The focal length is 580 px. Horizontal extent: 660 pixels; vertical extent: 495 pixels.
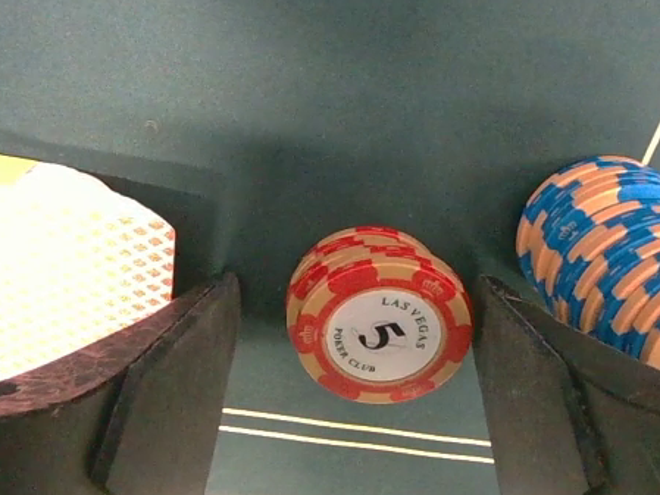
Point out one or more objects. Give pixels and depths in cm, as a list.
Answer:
- green felt (340,24): 11.8 cm

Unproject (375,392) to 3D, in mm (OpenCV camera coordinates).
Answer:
(11, 34, 138)

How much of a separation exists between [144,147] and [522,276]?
0.324 feet

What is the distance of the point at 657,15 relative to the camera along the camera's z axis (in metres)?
0.115

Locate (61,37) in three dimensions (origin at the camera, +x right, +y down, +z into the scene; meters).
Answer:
(-0.056, -0.044, 0.121)

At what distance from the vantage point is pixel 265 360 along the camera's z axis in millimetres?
165

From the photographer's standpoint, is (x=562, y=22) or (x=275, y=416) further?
(x=275, y=416)

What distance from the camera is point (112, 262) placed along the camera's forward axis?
12.7cm

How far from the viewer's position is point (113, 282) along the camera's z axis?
0.425 feet

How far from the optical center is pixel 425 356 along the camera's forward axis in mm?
133

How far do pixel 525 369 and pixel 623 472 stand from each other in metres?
0.037

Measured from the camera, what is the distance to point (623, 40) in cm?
11.8

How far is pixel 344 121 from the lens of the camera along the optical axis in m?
0.129

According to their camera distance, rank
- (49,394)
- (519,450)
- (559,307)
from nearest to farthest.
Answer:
(49,394)
(519,450)
(559,307)

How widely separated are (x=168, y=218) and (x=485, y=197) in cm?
7.7

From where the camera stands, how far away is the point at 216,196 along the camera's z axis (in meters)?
0.139

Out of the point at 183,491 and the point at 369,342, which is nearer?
the point at 183,491

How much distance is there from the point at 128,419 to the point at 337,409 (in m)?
0.099
